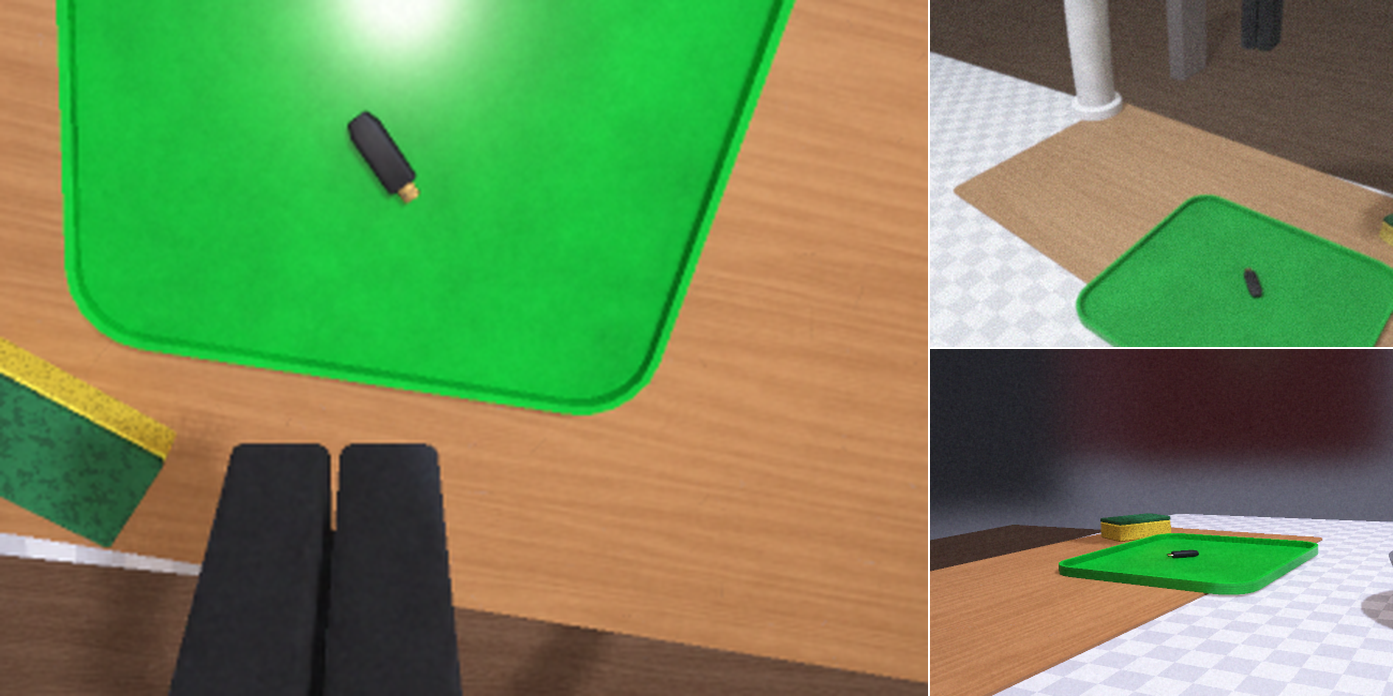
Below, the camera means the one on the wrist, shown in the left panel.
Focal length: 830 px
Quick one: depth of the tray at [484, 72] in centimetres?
34.3
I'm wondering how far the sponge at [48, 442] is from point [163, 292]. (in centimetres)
8.8
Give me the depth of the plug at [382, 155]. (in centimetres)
34.5
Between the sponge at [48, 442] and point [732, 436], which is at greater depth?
point [732, 436]
